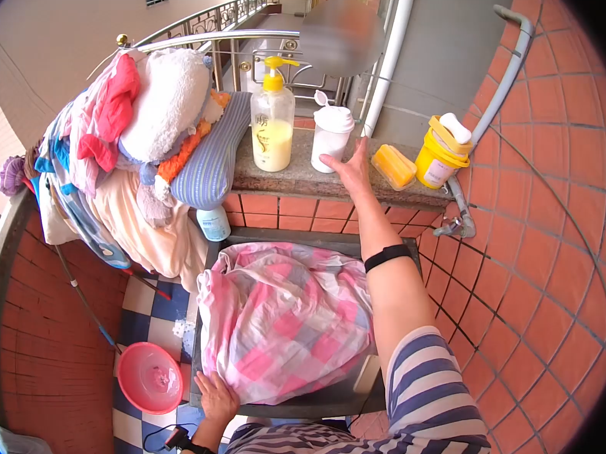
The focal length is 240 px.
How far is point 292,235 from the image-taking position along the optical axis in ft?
2.478

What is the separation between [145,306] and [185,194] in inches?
46.15

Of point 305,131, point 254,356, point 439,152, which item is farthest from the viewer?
point 305,131

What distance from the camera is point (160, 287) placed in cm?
125.2

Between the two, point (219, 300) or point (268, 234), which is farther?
point (268, 234)

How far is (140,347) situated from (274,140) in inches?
47.88

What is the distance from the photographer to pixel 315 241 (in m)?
0.764

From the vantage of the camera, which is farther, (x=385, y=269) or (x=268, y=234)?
(x=268, y=234)

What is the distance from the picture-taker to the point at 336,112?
1.372 feet

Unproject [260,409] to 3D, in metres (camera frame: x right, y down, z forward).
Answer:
(-0.096, 0.476, 0.468)

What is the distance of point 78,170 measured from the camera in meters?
0.313

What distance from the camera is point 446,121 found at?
449 mm

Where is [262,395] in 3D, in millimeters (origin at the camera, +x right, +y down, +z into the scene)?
(-90, 424, 474)

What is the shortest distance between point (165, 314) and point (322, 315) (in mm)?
1058

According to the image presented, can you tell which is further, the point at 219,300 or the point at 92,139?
the point at 219,300

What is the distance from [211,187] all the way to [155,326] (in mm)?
1239

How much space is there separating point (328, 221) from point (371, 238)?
338 millimetres

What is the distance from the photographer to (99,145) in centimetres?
29.5

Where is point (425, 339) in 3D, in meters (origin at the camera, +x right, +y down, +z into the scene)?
(0.150, 0.133, 0.230)

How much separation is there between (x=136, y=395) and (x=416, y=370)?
140.6 centimetres

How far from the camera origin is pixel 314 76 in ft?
4.295

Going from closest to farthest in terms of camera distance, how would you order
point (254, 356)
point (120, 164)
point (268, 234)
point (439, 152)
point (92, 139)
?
point (92, 139) < point (120, 164) < point (439, 152) < point (254, 356) < point (268, 234)

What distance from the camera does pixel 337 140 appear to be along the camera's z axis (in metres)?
0.472
